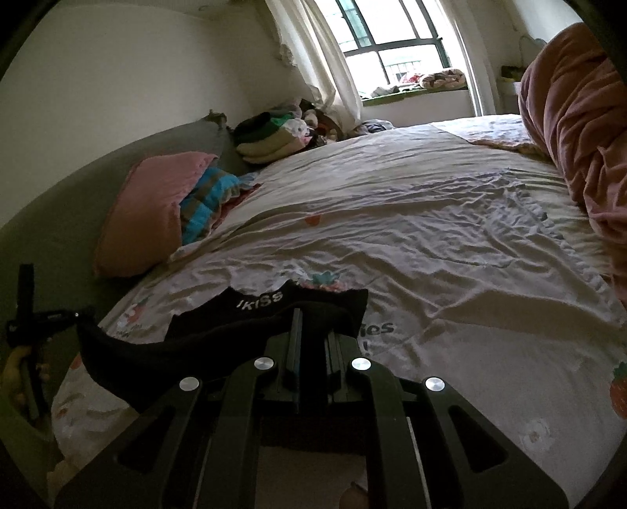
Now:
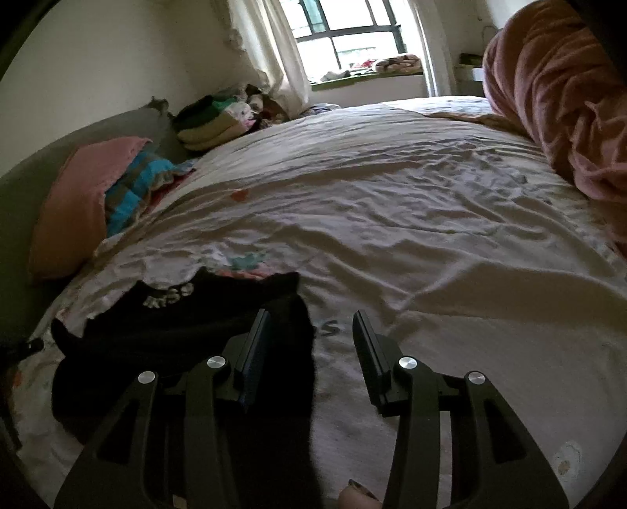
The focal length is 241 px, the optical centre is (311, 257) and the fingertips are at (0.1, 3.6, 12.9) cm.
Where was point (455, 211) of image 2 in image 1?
[481, 247]
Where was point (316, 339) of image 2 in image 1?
[376, 334]
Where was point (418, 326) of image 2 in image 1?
[443, 329]
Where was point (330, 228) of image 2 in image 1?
[389, 257]
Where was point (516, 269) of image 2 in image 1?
[514, 295]
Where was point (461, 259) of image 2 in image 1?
[478, 286]
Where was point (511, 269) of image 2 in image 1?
[511, 295]
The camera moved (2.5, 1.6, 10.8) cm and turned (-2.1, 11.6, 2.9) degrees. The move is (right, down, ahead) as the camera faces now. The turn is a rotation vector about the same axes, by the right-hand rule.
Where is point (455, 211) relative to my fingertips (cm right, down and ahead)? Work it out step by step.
Match in image 1: (481, 247)
Lens distortion: too large to triangulate
Depth by eye: about 25.2 cm
Right of the camera: about 17.6 cm
Down from the camera: about -5.6 cm
Offset = (right, down, depth) - fingertips = (17.6, -5.6, 25.2) - (0.1, 3.6, 12.9) = (17.5, -9.2, 12.3) cm
Is that point where the fingertips would close? no
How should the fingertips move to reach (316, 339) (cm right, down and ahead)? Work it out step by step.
Match in image 1: (376, 334)
Lens distortion: too large to triangulate
Depth by eye: about 19.3 cm
Right of the camera: about 0.4 cm
Down from the camera: about 6.9 cm
Offset = (right, down, depth) - fingertips = (0.4, 6.9, 19.3) - (0.1, 3.6, 12.9) = (0.3, 3.3, 6.4) cm
Is that point where the fingertips would close? no
